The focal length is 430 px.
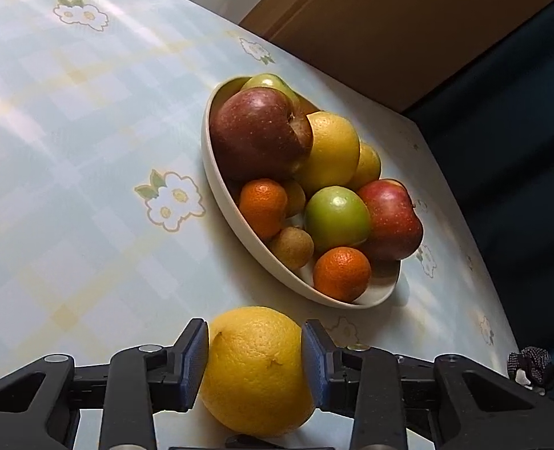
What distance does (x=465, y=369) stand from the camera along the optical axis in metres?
0.089

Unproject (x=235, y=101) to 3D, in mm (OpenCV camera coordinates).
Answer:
(-24, -73, 245)

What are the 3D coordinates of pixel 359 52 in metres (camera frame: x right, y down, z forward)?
(0.116, -0.238, 0.550)

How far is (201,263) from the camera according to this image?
0.231 metres

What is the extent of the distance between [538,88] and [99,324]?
0.718 metres

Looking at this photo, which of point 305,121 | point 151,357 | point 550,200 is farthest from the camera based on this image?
point 550,200

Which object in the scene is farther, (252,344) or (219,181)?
(219,181)

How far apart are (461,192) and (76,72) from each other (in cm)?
64.9

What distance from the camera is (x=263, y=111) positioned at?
9.46 inches

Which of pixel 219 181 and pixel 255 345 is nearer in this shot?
pixel 255 345

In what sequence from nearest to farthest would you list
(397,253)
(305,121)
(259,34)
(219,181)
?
(219,181), (305,121), (397,253), (259,34)

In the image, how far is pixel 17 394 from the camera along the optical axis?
73mm

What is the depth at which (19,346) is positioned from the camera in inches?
5.59

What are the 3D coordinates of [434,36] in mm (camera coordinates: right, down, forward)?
(231, -272, 546)

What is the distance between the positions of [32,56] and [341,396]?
24.4cm

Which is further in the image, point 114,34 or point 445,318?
point 445,318

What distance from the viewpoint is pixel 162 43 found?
0.310 meters

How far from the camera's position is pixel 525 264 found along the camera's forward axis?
62.0 cm

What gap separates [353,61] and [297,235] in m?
0.398

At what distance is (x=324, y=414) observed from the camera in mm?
231

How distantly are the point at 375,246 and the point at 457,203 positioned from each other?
47.3 centimetres

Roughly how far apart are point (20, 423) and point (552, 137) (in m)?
0.747

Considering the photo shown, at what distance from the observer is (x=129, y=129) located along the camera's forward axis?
242 millimetres
